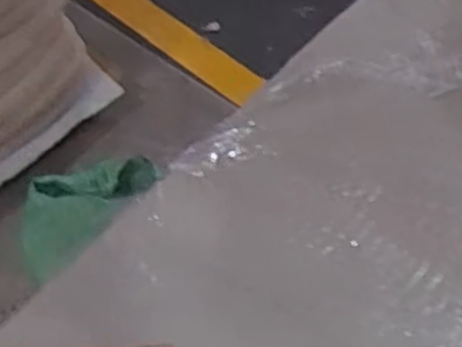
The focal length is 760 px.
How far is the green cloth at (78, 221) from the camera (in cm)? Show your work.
Opposite edges: (27, 274), (149, 160)
Actual size ≈ 22.9 cm
Apparent size = √((149 - 27)² + (274 - 160)²) = 167 px
Distance from the camera = focal length × actual size / apparent size = 760 × 22.9 / 167 = 104.2 cm
